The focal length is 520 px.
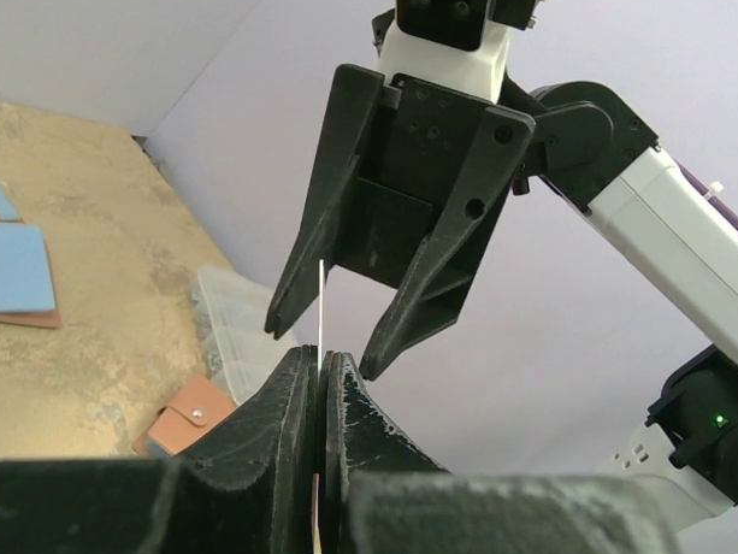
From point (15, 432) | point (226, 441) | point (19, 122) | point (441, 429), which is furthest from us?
point (441, 429)

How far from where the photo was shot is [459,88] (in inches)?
9.45

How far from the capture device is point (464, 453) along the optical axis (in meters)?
0.758

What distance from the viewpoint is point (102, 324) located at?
50.7cm

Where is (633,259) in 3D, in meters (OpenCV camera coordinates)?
(0.166, -0.011, 0.332)

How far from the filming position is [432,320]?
242 mm

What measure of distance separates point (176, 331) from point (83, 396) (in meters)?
0.158

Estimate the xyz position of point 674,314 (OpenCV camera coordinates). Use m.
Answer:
(0.379, 0.047, 0.655)

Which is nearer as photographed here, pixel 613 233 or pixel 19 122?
pixel 613 233

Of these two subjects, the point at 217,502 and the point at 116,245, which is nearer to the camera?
the point at 217,502

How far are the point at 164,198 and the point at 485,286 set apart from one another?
0.487 metres

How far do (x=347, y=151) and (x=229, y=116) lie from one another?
2.174 feet

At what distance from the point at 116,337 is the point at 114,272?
3.82 inches

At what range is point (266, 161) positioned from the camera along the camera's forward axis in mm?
807

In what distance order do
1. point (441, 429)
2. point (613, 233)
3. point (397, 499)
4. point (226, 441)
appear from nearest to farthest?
point (397, 499)
point (226, 441)
point (613, 233)
point (441, 429)

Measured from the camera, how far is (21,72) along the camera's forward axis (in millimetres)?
611

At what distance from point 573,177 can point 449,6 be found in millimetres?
130

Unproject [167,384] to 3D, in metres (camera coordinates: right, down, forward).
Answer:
(-0.205, 0.110, 0.520)

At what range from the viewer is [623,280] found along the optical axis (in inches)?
26.39

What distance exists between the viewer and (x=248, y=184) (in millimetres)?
820

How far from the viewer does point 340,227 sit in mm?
247

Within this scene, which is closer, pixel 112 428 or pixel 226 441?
pixel 226 441

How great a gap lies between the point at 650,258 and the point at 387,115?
195 millimetres
